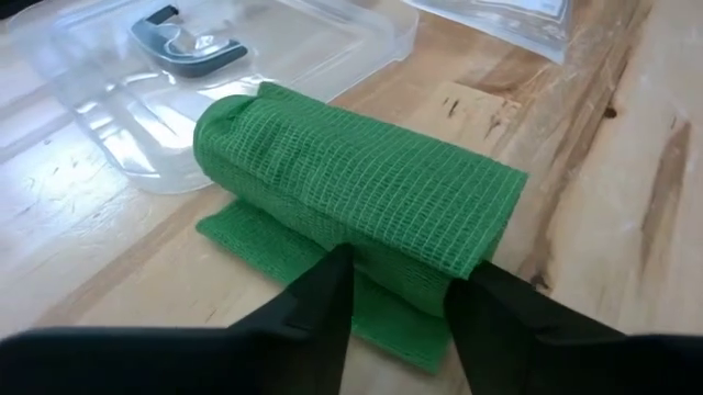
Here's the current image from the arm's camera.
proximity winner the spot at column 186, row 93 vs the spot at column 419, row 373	The spot at column 419, row 373.
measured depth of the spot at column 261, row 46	24 cm.
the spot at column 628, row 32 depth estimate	22 cm.
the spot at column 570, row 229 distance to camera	13 cm.
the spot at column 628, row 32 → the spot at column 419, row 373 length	24 cm.
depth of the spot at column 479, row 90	19 cm.
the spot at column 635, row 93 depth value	18 cm.
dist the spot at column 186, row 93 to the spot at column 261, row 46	6 cm.
